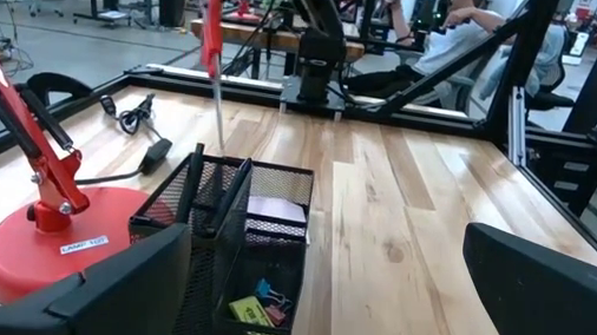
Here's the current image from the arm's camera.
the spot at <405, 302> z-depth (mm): 338
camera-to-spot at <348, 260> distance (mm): 380
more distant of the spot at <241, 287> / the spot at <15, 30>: spot at <15, 30>
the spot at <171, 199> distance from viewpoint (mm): 276
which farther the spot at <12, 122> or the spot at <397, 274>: spot at <397, 274>
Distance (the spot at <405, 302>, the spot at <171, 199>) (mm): 220
